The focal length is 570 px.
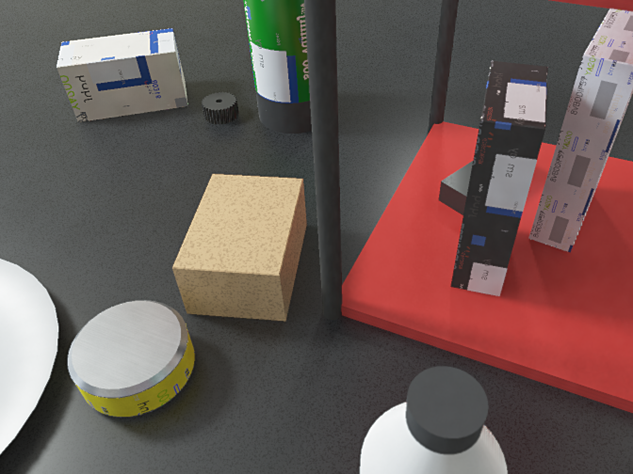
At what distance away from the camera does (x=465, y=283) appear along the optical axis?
0.462 m

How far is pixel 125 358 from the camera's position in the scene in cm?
40.9

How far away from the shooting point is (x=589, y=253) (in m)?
0.491

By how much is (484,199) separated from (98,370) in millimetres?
295

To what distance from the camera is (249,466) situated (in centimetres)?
38.4

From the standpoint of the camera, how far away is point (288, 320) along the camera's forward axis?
1.542ft

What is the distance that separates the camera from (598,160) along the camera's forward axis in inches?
16.75

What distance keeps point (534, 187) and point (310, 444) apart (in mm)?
334

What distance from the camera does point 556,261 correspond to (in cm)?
48.6

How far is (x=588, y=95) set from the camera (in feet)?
1.311

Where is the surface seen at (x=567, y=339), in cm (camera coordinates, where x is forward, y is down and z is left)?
(42.8, 7.8, -19.0)

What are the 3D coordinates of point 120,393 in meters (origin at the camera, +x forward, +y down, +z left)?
(0.391, 0.106, 0.133)

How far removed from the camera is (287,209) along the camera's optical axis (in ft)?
1.584

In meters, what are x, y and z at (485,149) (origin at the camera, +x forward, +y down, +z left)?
(0.371, -0.058, -0.111)

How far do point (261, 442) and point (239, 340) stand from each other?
0.089m

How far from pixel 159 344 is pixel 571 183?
340mm
